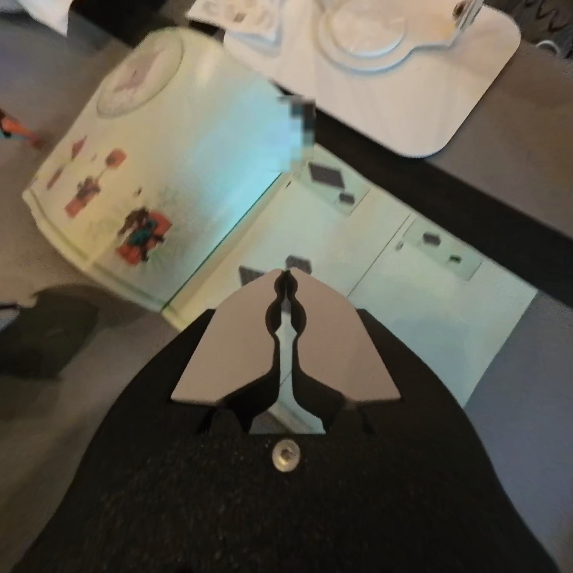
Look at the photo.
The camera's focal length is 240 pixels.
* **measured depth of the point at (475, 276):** 6.7 in.
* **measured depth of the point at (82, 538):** 1.6 in.
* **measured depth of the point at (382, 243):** 7.0 in.
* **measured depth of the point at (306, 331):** 3.4 in.
